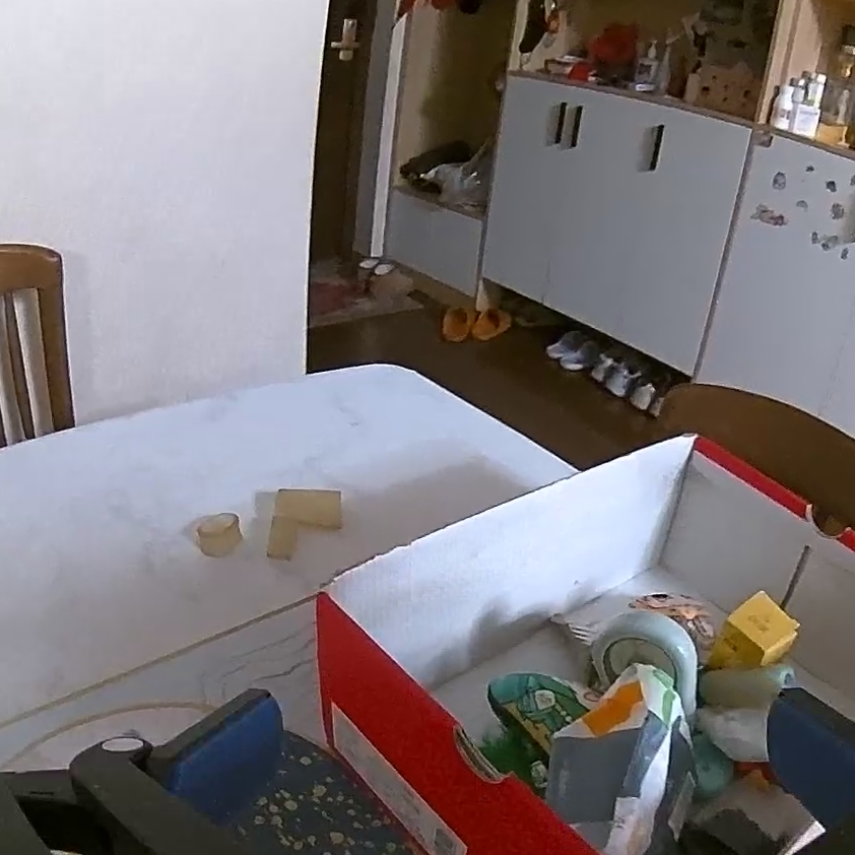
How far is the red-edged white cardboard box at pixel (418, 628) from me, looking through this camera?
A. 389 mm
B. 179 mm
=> A.
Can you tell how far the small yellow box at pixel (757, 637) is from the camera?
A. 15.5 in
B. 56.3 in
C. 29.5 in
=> A.
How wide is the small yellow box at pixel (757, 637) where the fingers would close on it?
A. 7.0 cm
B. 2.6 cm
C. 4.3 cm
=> C.
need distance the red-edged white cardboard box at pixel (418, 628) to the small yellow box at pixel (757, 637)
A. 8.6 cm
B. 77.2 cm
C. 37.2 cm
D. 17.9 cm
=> D.
